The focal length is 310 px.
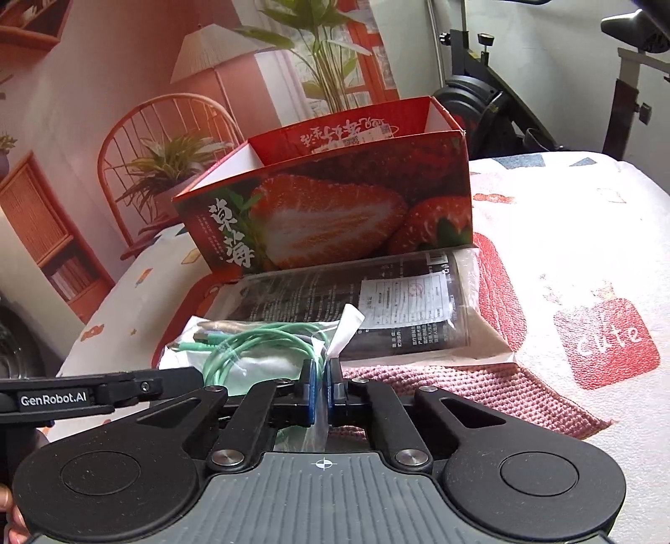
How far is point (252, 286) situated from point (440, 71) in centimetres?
135.7

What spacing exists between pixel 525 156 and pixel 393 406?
0.570 m

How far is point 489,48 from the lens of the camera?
32.02 inches

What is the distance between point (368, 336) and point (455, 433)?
0.531ft

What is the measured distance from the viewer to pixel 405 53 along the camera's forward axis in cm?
101.0

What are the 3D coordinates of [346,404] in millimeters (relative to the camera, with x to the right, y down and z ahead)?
(8, 37, 98)

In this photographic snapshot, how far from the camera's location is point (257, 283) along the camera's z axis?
334 millimetres

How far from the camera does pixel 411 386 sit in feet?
0.564

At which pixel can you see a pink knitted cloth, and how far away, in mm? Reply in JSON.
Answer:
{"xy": [481, 393], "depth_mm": 163}

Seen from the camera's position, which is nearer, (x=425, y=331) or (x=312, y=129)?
(x=425, y=331)

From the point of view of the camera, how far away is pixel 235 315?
0.980ft

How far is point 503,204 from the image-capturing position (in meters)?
0.335

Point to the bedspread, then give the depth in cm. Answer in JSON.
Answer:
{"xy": [586, 234], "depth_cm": 24.7}

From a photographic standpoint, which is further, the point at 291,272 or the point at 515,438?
the point at 291,272

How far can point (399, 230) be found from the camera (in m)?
0.282

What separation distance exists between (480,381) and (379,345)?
0.248ft

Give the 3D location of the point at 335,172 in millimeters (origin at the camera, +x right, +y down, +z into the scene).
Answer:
(13, -103, 256)

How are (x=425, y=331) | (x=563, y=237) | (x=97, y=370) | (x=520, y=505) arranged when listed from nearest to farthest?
(x=520, y=505)
(x=425, y=331)
(x=563, y=237)
(x=97, y=370)

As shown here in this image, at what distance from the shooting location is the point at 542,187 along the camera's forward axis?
337mm
